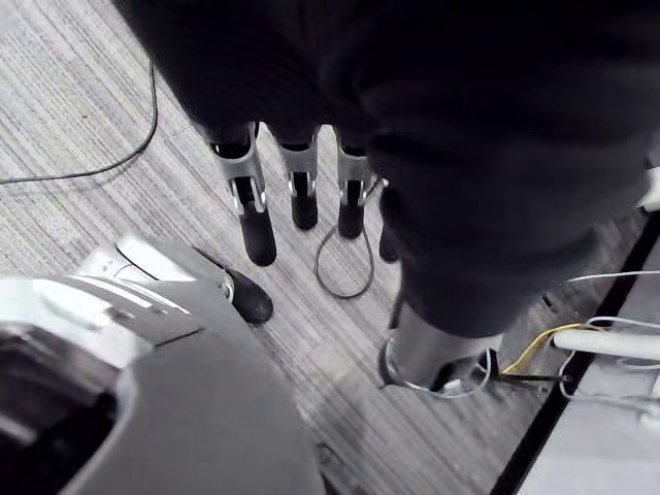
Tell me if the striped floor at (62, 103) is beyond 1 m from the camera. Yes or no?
No
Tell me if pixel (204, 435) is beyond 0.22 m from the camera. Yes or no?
No
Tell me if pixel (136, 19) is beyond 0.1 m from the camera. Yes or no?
No
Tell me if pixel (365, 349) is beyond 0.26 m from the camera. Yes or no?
Yes
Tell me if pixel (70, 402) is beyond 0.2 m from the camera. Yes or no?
No
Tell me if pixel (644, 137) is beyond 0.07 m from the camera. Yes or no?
No
